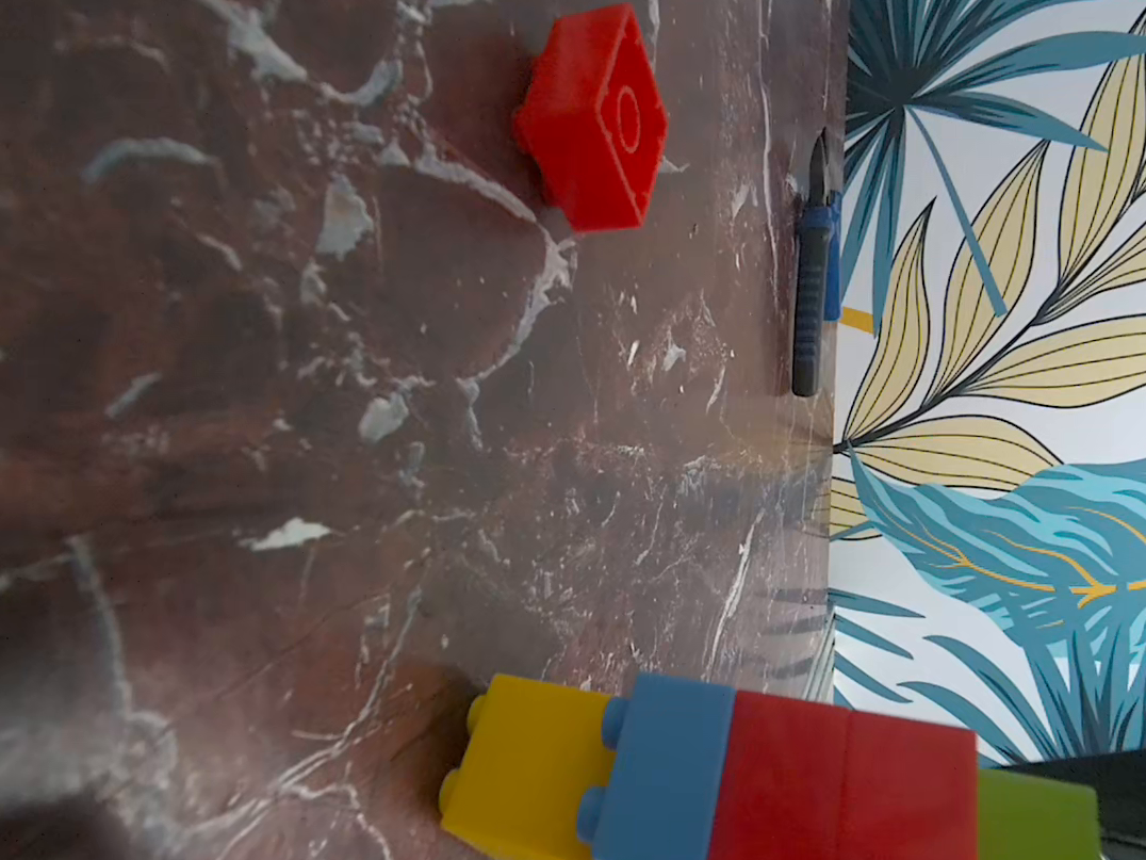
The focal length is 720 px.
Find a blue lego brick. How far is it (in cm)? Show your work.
Position in the image: (647, 831)
Edges: (613, 772), (719, 790)
Size in pixels = √((719 - 613)² + (790 - 772)²) = 108 px
Real size ≈ 1.8 cm
Distance = focal length × real size / size in pixels = 720 × 1.8 / 108 = 12.0 cm
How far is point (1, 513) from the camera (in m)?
0.08
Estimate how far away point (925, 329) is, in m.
0.68
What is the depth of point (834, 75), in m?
0.56
